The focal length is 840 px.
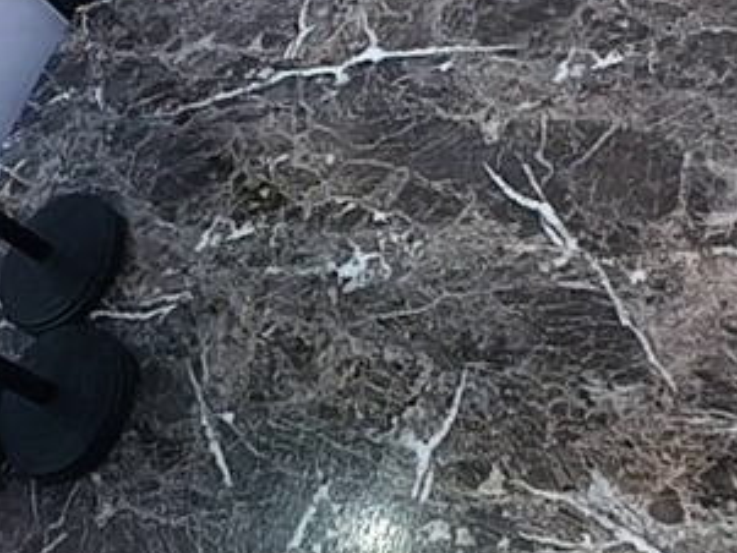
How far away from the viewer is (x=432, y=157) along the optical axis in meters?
0.493

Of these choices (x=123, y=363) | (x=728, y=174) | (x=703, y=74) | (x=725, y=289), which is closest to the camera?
(x=725, y=289)

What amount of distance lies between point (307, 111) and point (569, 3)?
186 millimetres

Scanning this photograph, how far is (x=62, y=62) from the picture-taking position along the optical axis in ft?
2.354

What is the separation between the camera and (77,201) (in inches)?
23.23

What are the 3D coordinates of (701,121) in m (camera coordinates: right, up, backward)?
(0.183, 0.085, -0.432)

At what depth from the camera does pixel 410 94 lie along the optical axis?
1.714ft

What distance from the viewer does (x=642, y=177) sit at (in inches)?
16.99

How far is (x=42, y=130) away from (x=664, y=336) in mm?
536

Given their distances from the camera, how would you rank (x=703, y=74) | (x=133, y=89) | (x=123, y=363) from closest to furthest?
(x=703, y=74)
(x=123, y=363)
(x=133, y=89)

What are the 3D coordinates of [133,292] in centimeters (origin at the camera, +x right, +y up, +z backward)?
(-15.7, -1.0, -54.5)

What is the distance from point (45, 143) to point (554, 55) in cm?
42.5

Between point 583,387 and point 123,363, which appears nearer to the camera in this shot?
point 583,387

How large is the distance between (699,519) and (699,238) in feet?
0.460

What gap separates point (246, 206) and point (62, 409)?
0.176 m

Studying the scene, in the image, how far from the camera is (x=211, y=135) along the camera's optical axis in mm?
581

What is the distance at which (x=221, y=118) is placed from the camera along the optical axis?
0.586 meters

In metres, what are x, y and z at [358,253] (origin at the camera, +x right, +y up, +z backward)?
(-0.006, 0.013, -0.485)

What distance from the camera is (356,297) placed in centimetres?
47.2

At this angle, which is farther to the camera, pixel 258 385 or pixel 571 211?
pixel 258 385

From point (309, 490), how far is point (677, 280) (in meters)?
0.216

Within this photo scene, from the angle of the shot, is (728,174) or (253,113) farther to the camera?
(253,113)

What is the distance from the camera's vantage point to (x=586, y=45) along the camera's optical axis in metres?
0.485
